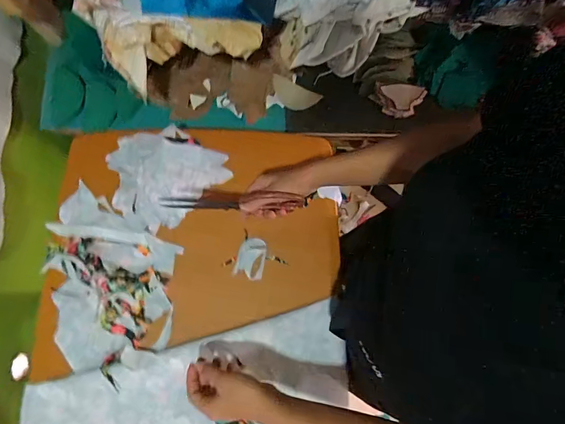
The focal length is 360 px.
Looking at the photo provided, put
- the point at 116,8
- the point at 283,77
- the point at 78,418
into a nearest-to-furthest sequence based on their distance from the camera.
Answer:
the point at 116,8, the point at 78,418, the point at 283,77

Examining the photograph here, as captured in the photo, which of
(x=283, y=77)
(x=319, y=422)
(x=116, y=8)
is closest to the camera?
(x=319, y=422)

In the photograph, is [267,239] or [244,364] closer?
[244,364]

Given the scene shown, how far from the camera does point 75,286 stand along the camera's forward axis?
591mm

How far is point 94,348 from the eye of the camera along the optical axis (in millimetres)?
567

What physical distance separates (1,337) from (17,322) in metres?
0.040

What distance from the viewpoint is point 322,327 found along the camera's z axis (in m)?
0.570

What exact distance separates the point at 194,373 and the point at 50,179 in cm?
69.3

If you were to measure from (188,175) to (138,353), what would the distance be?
29.4cm

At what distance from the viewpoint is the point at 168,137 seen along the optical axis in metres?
0.647

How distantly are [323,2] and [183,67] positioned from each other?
1.242ft

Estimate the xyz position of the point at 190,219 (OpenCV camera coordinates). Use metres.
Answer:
(-0.157, 0.013, 0.618)

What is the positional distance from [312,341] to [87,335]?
35.5 cm

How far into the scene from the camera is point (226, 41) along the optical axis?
0.512 meters

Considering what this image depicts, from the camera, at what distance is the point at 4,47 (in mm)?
727

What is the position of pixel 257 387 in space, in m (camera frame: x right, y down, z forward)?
(-0.029, 0.209, 0.433)

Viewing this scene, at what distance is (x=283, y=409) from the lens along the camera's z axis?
41.3 cm

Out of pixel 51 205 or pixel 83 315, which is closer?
pixel 83 315

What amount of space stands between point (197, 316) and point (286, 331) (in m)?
0.145

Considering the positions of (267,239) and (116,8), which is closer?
(116,8)

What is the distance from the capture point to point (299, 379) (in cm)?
55.4

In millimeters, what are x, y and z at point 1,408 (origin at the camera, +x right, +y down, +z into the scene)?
(-599, 419, 773)

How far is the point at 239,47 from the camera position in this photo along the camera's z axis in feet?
1.706
